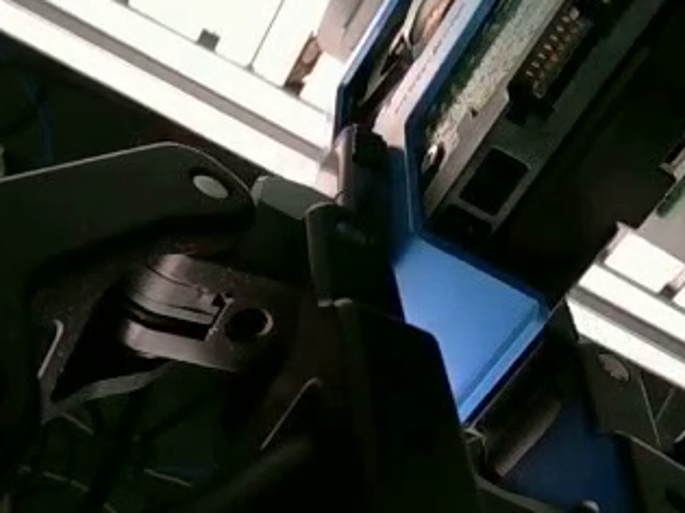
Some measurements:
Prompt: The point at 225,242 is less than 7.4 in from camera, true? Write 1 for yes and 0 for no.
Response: 1

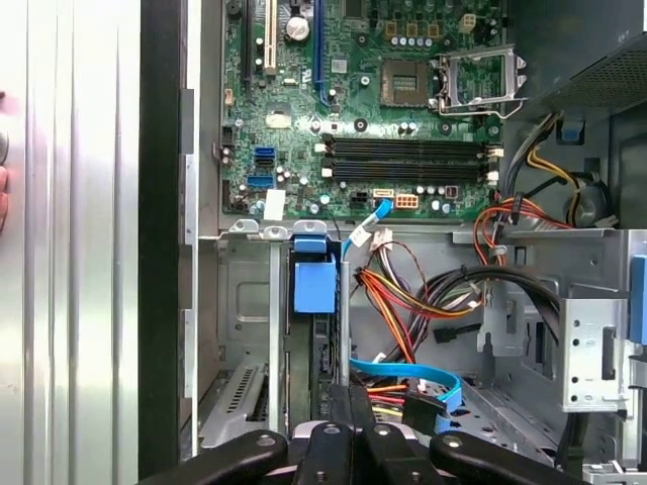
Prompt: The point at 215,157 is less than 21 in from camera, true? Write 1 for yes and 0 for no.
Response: 1

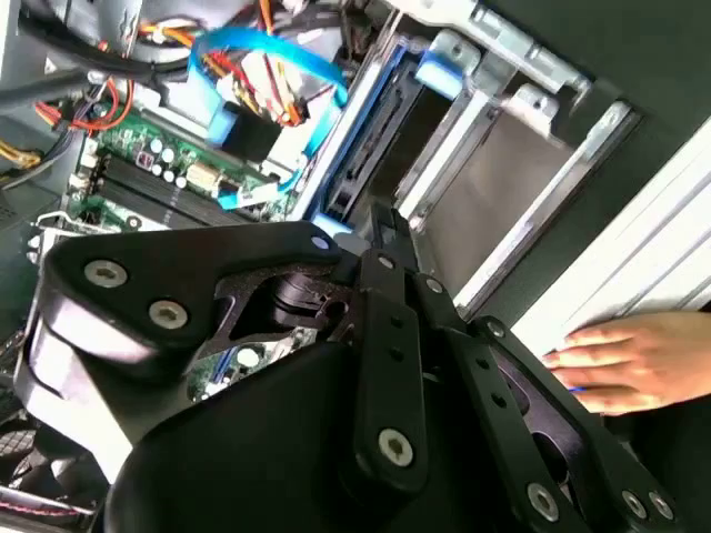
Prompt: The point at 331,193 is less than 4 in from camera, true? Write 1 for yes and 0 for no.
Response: 0

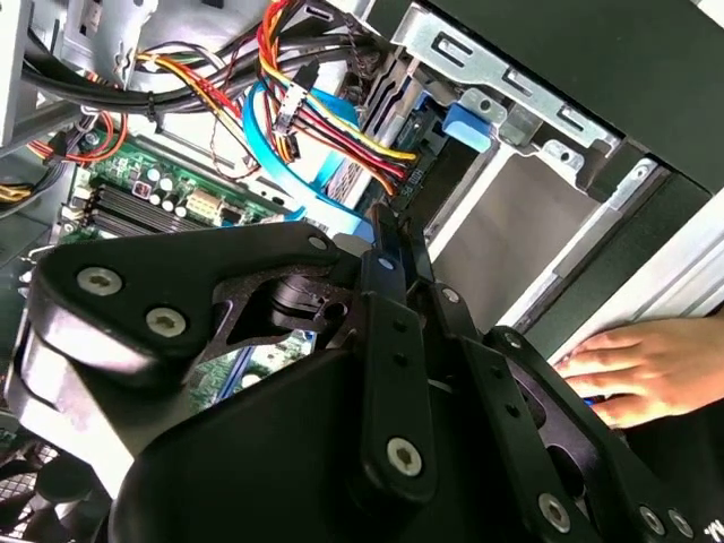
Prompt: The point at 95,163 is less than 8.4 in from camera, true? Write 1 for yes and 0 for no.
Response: 0

